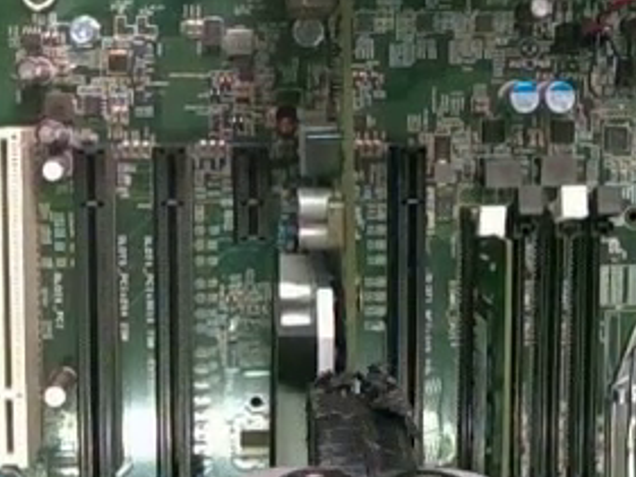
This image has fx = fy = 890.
**At what distance from the camera does point (496, 148) appear (cm)? Format: JSON**
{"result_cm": 23.7}

**From where this photo was taken, how far away is point (480, 331) (cm)? Format: JSON**
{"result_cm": 24.4}

**Please report the distance between the lens and point (84, 313). (in cm) Format: JSON**
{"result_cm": 23.7}

**what is distance of point (546, 347) to the camera
(in cm) Format: JSON**
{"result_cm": 24.5}

**i need the depth for point (600, 430)
(in cm) Format: JSON**
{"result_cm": 24.9}

**What's the depth of point (78, 317) in this frame (cm)? Format: JSON**
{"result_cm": 23.7}

**How far is point (7, 356) from where the picture was taken (cm)? Format: JSON**
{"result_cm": 22.9}

**Point (496, 148) to point (78, 317), how far (cm)? Format: JSON**
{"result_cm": 11.9}

